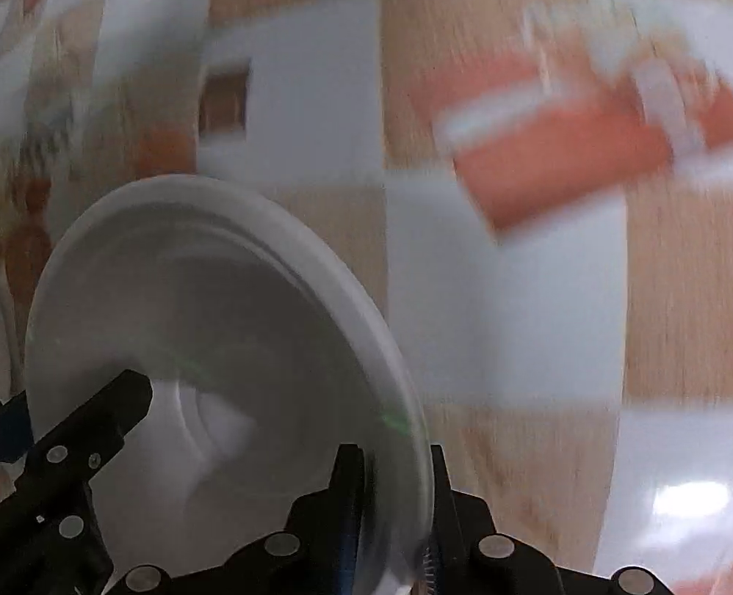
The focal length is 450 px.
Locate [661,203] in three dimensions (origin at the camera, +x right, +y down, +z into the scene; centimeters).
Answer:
(9.0, -3.1, 11.6)

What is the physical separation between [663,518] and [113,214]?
20.0 cm

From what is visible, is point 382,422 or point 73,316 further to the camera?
point 73,316

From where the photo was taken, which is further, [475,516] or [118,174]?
[118,174]

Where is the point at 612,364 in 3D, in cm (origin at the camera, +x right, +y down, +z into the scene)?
(7.6, 2.0, 12.4)

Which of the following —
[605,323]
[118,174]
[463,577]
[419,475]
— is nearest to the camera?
[463,577]

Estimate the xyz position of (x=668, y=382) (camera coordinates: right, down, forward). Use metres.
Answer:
(0.095, 0.025, 0.118)

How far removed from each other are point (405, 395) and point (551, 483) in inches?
3.11

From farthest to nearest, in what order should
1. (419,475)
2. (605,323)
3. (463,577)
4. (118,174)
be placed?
(118,174) > (605,323) > (419,475) > (463,577)

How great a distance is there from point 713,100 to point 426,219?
4.30 inches

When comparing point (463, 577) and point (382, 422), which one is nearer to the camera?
point (463, 577)

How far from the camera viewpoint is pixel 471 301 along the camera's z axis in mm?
136

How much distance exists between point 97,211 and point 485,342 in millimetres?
122

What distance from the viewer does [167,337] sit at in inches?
5.77

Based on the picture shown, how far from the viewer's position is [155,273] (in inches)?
5.38

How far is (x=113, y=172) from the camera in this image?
0.587ft

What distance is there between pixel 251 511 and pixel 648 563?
148 millimetres

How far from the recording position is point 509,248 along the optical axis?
132 millimetres

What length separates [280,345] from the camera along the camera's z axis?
0.142m

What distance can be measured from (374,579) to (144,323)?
0.111 meters

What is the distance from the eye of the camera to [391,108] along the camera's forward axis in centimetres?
14.0

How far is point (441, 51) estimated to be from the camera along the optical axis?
133 millimetres

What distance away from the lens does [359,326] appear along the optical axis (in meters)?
0.090
